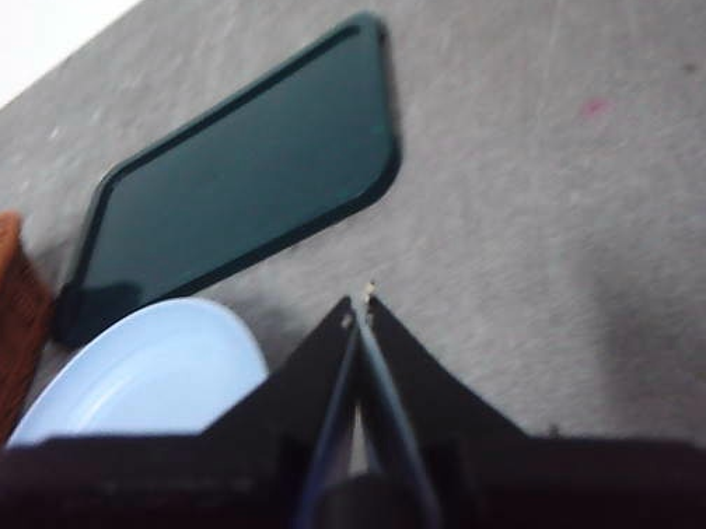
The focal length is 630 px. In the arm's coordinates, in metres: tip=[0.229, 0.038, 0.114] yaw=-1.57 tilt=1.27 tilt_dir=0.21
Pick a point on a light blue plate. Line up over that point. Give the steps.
Light blue plate: at (174, 364)
Going straight down, the gripper lands at: (561, 522)
Error right in the picture ≈ -0.174 m
Error up in the picture ≈ 0.105 m
Picture right, in the arm's axes = (cos(yaw), sin(yaw)) = (cos(-1.57), sin(-1.57)) = (0.001, -1.000)
Picture up, in the arm's axes = (-sin(yaw), cos(yaw)) = (1.000, 0.001)
Move = error right × picture right + error up × picture up = -0.174 × (0.001, -1.000) + 0.105 × (1.000, 0.001) = (0.105, 0.174) m
Goal = tip + move = (0.229, 0.038) + (0.105, 0.174) = (0.334, 0.212) m
Distance to move = √(0.105² + 0.174²) = 0.203 m
Lined up before the move (within 0.02 m)? 0.203 ≥ 0.02, so no
